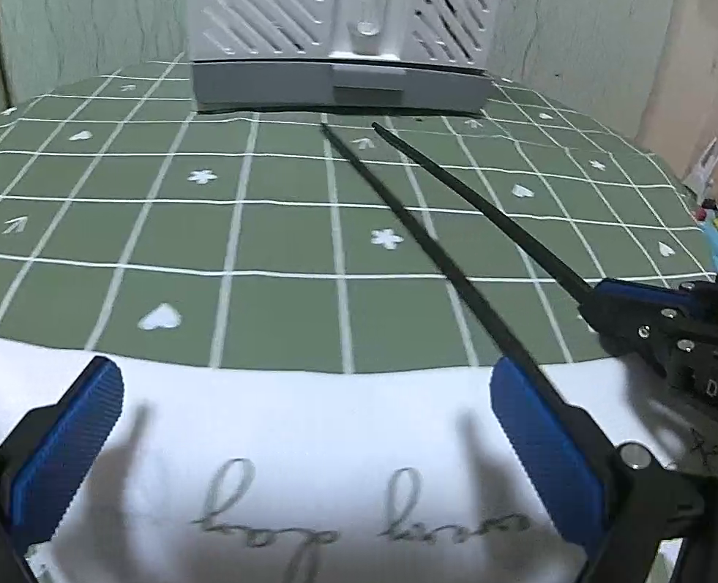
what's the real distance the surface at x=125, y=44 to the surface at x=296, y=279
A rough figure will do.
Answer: 701 millimetres
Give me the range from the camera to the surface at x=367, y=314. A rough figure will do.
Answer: 181 millimetres
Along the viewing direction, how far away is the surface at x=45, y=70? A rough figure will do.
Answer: 611 millimetres
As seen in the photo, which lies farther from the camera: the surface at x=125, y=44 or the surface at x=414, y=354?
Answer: The surface at x=125, y=44
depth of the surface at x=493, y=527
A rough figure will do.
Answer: 122 millimetres
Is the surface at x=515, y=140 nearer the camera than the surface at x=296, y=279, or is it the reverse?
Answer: The surface at x=296, y=279
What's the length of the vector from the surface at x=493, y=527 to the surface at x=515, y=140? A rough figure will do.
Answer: 287 millimetres
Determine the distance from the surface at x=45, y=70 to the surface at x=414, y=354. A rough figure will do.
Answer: 859 millimetres
